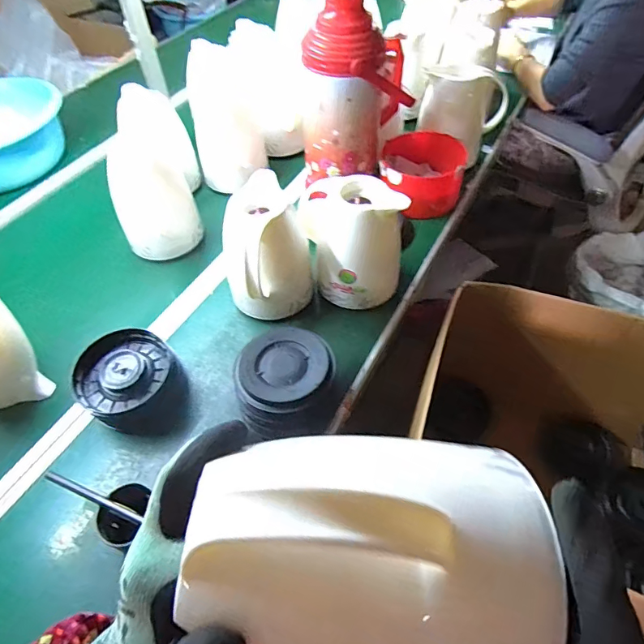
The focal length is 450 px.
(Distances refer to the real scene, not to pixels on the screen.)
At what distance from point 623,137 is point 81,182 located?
128.9 cm

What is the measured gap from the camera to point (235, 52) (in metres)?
1.082

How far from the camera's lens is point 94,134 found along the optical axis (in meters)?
1.048

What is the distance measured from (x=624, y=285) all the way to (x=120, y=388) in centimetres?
148.6

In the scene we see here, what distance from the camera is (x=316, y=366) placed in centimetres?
60.7

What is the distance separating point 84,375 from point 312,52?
2.092 feet

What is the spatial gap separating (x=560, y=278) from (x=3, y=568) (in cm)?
175.6

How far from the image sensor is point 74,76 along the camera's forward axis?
1.237m

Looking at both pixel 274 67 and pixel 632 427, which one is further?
pixel 274 67

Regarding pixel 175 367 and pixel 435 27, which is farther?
pixel 435 27

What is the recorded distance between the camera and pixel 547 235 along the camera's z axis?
1687 millimetres

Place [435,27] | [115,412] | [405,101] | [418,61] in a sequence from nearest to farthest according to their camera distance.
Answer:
1. [115,412]
2. [405,101]
3. [418,61]
4. [435,27]

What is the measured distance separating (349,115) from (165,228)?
386 mm

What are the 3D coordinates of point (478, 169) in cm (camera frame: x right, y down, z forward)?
(36.5, -35.6, 106.2)

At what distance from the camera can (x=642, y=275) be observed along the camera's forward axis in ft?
4.613

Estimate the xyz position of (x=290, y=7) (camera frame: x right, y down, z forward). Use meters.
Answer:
(-0.081, -0.813, 1.174)

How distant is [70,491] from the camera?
22.75 inches

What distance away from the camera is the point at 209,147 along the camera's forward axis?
0.934m

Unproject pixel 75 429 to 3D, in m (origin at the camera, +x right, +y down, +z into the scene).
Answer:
(-0.336, 0.146, 0.618)

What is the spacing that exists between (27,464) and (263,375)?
0.320 metres

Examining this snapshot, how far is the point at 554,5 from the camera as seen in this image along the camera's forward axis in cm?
145.3

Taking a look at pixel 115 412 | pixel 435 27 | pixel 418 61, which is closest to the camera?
pixel 115 412

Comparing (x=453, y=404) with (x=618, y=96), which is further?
(x=618, y=96)
